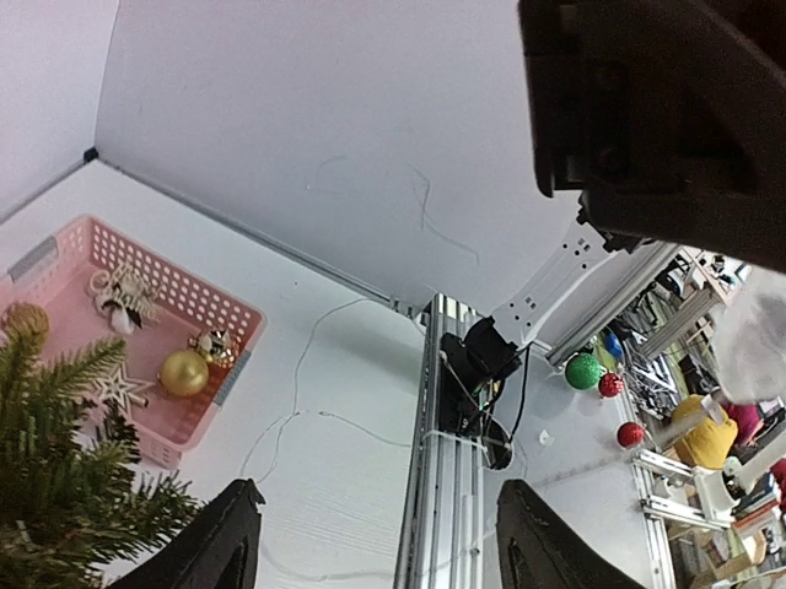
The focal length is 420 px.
Q1. Were the gold ball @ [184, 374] dragged directly toward the gripper, would it drift right or left in this view?
A1. right

Q2. If the two were slid sideways, each keeping its distance from the camera, until they overlapped in the picture, which of the tree or the gold ball would be on top?
A2. the tree

